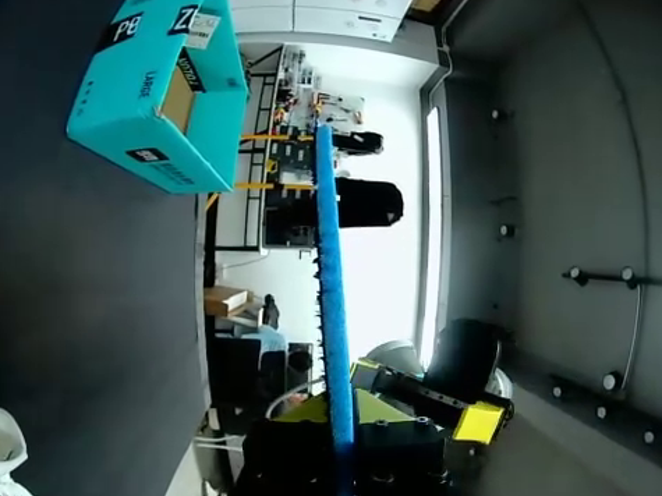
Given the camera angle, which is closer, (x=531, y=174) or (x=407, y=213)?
(x=531, y=174)

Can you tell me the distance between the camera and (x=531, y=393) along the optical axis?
1802 mm

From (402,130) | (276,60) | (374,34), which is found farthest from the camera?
(402,130)

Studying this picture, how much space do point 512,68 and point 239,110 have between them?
3.519 metres

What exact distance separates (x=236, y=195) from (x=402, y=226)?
74.72 inches

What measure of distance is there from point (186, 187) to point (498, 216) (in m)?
3.354

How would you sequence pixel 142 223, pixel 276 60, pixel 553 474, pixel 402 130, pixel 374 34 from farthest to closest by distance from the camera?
1. pixel 402 130
2. pixel 276 60
3. pixel 374 34
4. pixel 553 474
5. pixel 142 223

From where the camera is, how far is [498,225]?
9.972ft

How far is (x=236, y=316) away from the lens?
250.5 centimetres

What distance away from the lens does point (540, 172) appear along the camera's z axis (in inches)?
91.76

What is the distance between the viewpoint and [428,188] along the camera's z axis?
3339 mm

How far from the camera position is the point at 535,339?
2256 millimetres

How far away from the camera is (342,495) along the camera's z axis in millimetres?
62

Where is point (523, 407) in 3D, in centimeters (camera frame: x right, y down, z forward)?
(165.5, 133.7, 185.6)

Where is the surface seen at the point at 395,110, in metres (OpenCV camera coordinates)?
(0.800, -1.801, 3.473)

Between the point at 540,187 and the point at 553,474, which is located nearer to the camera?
the point at 553,474

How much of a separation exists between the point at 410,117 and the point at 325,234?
3.953 m

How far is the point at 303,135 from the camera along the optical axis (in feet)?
8.622

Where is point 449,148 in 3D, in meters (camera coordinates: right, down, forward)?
(1.348, -1.187, 3.092)

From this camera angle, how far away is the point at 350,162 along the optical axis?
329.5 centimetres

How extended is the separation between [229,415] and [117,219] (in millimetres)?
2115

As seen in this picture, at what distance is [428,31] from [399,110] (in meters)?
1.246

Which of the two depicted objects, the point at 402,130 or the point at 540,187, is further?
the point at 402,130
